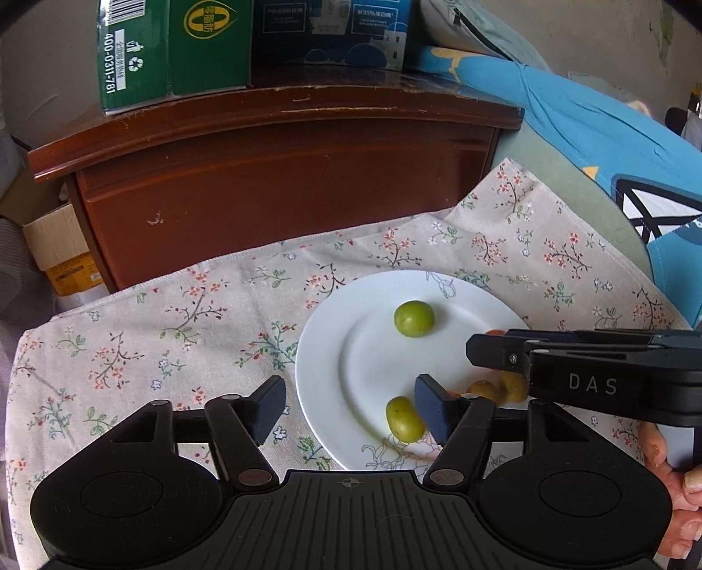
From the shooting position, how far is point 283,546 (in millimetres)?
42

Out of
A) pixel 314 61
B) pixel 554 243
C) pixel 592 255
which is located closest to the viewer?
pixel 592 255

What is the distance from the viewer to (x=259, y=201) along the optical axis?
27.5 cm

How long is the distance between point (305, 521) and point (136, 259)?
0.287 meters

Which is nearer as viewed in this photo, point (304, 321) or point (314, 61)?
point (304, 321)

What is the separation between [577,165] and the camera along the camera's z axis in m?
0.263

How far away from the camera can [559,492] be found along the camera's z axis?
4.8 cm

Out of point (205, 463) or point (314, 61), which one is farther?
point (314, 61)

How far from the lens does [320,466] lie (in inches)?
7.34

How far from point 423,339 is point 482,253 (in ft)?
0.531

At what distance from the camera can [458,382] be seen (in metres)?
0.235

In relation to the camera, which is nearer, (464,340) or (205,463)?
(205,463)

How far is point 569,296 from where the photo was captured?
1.017 feet

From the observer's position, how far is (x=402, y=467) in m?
0.181

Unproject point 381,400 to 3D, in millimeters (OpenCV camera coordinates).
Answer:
(21, 68, 220)

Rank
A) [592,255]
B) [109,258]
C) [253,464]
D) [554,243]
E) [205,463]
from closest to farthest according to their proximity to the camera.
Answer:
[253,464], [205,463], [109,258], [592,255], [554,243]

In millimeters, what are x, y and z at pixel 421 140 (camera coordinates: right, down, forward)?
(71, -165, 297)

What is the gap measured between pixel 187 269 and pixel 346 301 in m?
0.155

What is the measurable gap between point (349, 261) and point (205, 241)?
0.139 meters

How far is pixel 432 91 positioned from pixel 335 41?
0.793 feet

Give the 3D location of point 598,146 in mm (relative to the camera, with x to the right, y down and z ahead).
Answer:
(251, -159, 233)

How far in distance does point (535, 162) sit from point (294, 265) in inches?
11.80

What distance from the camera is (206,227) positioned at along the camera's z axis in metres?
0.268
